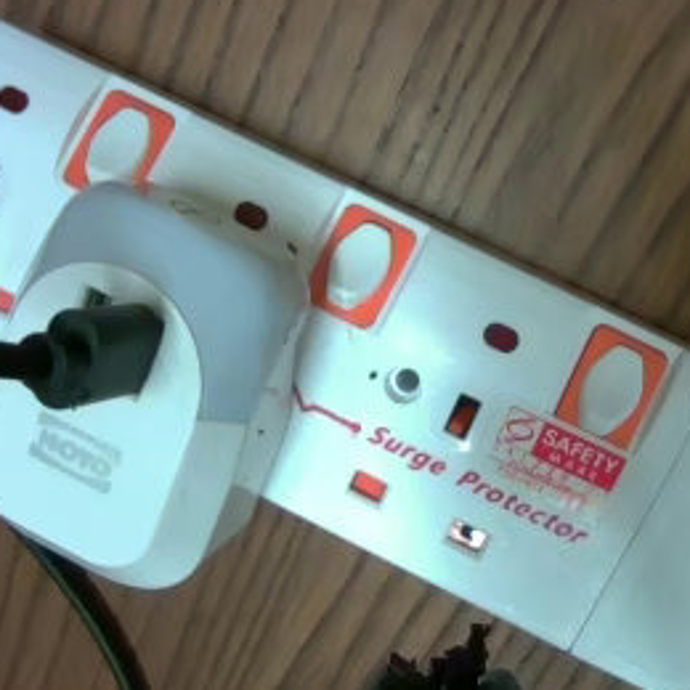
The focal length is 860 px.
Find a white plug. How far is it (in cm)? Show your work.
Position in the image: (120, 479)
Edge pixels: (71, 555), (213, 218)
Apparent size = √((213 - 71)² + (555 - 218)²) = 366 px
True size ≈ 6.5 cm
Distance from the camera = focal length × true size / apparent size = 860 × 6.5 / 366 = 15.3 cm
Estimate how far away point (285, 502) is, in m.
0.177
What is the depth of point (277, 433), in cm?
16.7
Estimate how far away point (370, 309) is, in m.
0.166
